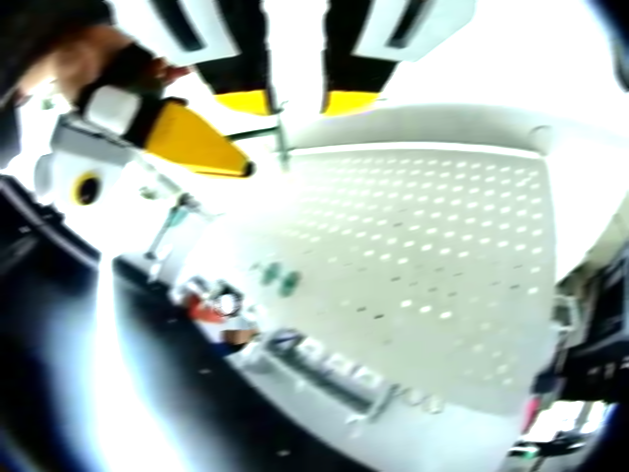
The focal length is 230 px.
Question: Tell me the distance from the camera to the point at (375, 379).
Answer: 174.7 cm

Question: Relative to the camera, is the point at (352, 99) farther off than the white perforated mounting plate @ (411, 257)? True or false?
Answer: False

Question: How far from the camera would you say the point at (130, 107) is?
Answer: 7.0 cm

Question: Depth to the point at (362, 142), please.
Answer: 45.2 cm

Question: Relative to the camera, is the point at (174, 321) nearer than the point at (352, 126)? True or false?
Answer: False

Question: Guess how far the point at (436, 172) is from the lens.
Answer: 32.7 cm

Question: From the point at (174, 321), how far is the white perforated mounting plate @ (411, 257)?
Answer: 452.2 cm

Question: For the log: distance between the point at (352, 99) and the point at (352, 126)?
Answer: 37.4 cm

